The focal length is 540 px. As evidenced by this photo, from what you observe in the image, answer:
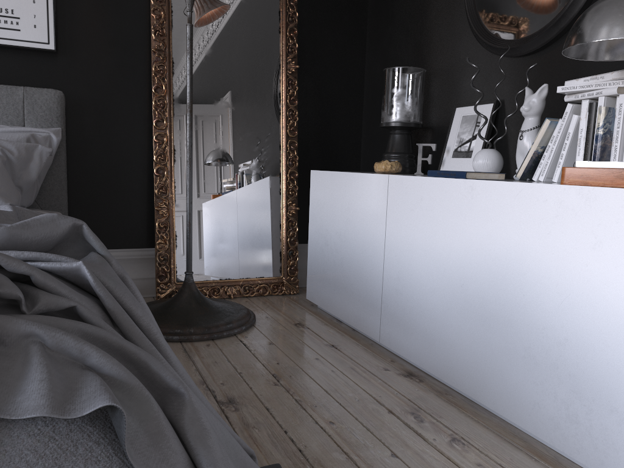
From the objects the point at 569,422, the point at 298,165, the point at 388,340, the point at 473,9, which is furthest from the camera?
the point at 298,165

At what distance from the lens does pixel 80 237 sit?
1.41 metres

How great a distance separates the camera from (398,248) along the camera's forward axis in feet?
8.33

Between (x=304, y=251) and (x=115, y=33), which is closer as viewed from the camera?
(x=115, y=33)

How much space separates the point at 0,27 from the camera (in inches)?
120

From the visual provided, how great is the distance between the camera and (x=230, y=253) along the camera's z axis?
12.0 ft

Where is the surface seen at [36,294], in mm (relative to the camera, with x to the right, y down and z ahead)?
(-556, 99, 1092)

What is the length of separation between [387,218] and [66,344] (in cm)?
184

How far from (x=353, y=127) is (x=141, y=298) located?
2.92 m

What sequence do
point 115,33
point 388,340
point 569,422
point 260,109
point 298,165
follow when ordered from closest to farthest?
point 569,422 < point 388,340 < point 115,33 < point 260,109 < point 298,165

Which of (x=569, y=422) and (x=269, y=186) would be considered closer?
(x=569, y=422)

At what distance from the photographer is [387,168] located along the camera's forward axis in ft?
10.0

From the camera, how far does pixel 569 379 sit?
168 cm

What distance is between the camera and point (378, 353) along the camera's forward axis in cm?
269

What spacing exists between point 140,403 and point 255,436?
0.87m

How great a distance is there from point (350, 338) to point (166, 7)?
2.32 meters

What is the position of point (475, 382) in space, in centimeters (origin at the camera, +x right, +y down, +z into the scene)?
(63, 53, 208)

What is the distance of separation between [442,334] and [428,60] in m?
1.89

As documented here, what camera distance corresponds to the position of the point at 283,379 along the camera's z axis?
7.62 feet

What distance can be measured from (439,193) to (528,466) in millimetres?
1071

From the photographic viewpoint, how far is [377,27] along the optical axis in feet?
12.8

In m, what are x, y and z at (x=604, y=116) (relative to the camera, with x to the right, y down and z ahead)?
(1.00, -0.44, 1.85)

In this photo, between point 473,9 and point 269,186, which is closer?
point 473,9
